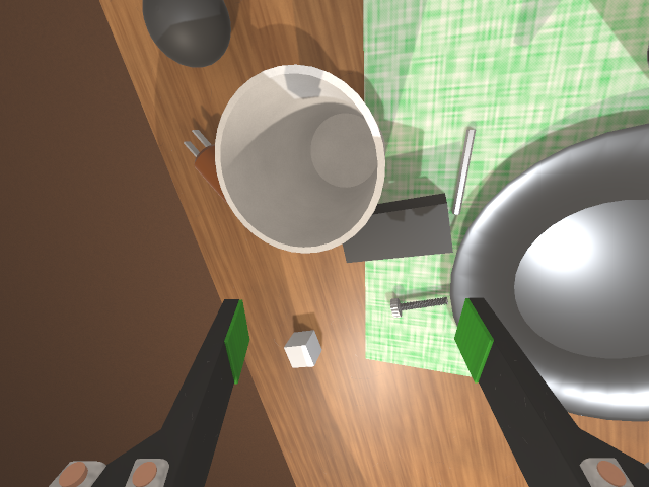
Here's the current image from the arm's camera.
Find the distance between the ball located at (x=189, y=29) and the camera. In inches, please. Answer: 7.1 inches.
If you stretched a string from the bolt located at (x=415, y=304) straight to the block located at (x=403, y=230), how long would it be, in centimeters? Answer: 6.9 centimeters.
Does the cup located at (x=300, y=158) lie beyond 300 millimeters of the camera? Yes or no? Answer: No.
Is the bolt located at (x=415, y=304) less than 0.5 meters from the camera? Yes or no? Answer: Yes.
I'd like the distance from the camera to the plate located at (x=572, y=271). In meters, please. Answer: 0.198 meters.
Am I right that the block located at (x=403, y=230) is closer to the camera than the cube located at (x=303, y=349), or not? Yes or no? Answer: Yes.
